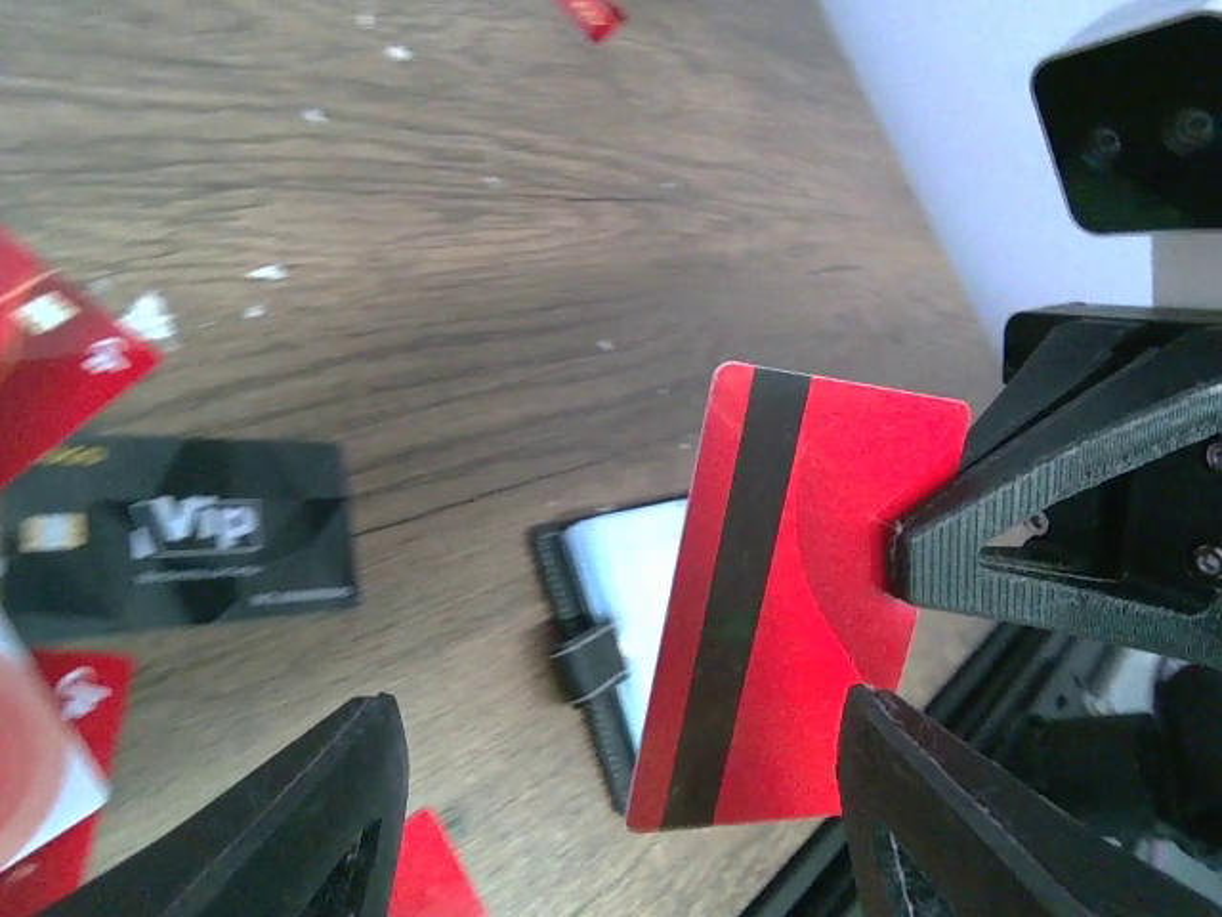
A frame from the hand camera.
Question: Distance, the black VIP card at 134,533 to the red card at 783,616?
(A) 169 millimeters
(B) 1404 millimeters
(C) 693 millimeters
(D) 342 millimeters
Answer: A

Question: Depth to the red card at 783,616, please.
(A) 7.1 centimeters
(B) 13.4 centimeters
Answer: B

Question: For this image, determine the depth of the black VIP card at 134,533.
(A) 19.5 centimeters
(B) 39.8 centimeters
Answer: A

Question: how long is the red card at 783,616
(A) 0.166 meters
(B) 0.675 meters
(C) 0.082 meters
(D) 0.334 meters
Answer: C

